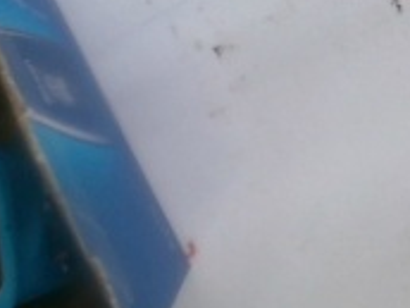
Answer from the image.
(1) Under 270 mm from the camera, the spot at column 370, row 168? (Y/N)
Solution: N
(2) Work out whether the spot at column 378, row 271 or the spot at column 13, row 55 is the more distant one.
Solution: spot at column 378, row 271
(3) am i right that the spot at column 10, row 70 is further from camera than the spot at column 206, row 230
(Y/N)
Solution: N
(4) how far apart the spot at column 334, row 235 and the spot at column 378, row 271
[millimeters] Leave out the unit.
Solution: 36
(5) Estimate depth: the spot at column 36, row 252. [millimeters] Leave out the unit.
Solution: 221
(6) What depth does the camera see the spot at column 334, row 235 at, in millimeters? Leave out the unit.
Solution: 350
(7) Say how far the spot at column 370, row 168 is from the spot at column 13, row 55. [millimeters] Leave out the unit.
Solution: 239
